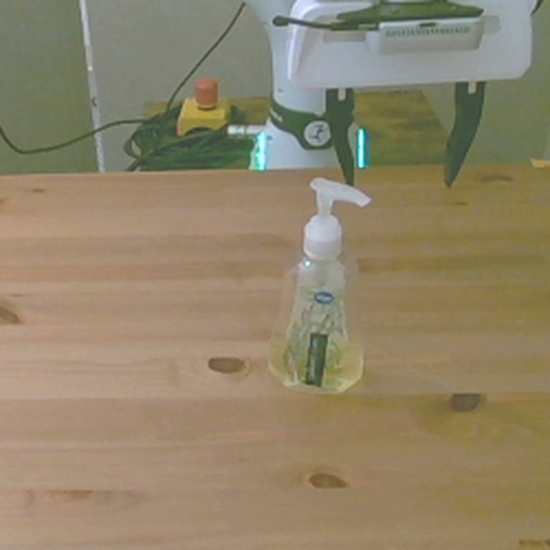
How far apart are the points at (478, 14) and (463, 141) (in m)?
0.107
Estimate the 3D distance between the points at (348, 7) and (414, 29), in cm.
6.0
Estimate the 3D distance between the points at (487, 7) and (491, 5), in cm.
0.4
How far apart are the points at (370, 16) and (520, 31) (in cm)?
11.8
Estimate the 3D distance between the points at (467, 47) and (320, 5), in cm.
12.4
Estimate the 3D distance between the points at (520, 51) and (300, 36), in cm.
17.5
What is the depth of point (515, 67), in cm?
69.0
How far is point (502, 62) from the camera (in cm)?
68.8
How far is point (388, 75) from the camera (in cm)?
69.6
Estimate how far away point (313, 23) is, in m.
0.676
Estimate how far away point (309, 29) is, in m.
0.678
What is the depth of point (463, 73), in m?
0.693
